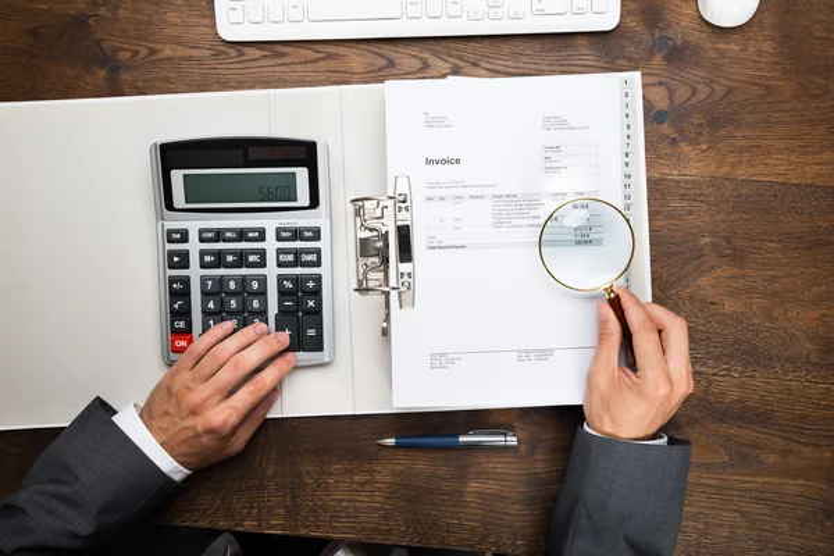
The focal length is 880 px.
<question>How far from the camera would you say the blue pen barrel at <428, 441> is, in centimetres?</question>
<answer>I'd estimate 81.1 centimetres.</answer>
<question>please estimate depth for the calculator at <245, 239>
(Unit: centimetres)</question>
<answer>It's about 78.8 centimetres away.</answer>
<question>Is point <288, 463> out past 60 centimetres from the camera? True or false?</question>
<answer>true</answer>
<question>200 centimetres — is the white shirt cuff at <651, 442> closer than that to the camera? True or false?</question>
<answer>true</answer>
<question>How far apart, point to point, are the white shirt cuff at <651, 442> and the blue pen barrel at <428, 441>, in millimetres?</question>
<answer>About 199 millimetres, straight-line.</answer>
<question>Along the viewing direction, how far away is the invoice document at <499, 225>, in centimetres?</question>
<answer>I'd say 78.6 centimetres.</answer>
